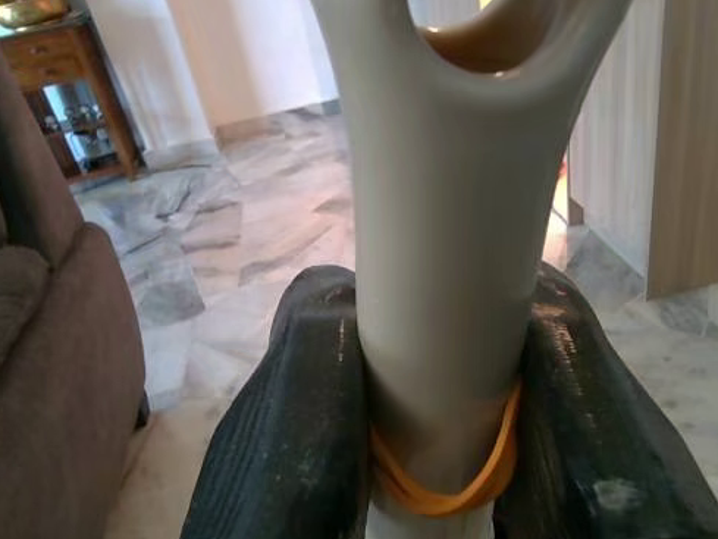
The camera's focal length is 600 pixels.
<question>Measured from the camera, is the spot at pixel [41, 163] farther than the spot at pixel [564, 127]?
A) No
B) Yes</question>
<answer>B</answer>
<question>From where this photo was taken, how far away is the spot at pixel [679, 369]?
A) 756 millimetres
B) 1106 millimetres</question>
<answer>B</answer>
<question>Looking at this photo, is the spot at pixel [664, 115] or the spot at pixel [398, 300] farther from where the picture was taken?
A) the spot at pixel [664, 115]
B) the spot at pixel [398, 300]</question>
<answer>A</answer>
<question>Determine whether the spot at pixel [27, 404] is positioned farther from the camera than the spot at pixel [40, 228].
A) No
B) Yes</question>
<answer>A</answer>
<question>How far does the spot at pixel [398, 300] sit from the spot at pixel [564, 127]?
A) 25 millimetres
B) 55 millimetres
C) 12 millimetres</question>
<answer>A</answer>
